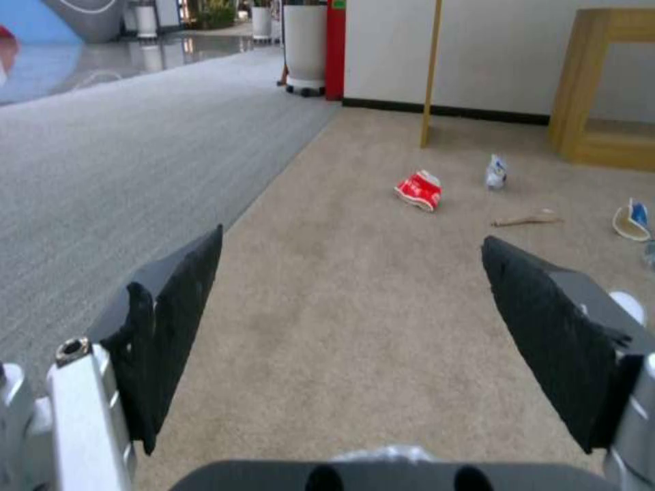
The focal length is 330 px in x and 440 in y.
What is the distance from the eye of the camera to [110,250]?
37.48 inches

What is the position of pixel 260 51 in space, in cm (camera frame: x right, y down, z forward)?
(-99.1, -219.1, 495.5)

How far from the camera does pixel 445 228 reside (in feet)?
3.437

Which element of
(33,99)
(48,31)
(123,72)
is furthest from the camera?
(48,31)

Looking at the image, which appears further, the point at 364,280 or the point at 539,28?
the point at 539,28

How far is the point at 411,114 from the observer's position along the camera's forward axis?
215.3 centimetres

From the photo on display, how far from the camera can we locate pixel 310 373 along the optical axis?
2.071 feet

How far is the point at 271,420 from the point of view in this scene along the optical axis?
559mm

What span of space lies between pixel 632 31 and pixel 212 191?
170.5 centimetres

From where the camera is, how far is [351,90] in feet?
7.407

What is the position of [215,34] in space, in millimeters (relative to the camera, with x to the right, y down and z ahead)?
(-2145, -3070, 6371)

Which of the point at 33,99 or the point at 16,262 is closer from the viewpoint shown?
the point at 16,262

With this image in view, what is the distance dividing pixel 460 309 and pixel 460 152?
0.996m

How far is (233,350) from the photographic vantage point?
67.4 cm

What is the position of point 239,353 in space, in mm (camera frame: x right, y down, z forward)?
(-174, 161, 667)

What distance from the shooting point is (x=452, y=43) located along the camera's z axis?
202.0cm

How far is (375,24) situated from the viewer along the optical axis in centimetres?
209.6

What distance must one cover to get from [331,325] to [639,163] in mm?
1555

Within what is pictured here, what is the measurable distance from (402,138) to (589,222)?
2.958 ft

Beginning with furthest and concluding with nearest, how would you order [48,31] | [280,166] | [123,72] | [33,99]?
1. [48,31]
2. [123,72]
3. [33,99]
4. [280,166]

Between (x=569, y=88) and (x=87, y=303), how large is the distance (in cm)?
206.2

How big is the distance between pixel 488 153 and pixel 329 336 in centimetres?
127.7

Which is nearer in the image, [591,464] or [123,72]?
[591,464]
